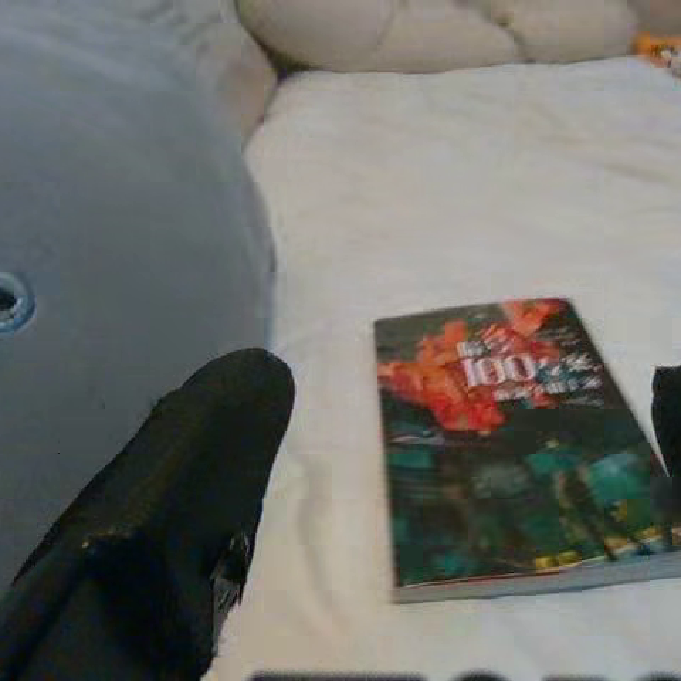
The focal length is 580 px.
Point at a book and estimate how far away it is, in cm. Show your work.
Position in the image: (515, 441)
Edge pixels: (387, 458), (644, 436)
Span in the image = √((644 - 387)² + (458 - 436)²) = 258 px
Physical span ≈ 14.1 cm
Depth = focal length × physical span / span in the image = 580 × 14.1 / 258 = 31.7 cm
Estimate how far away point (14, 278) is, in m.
0.181
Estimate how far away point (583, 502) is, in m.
0.287
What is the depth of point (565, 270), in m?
0.496
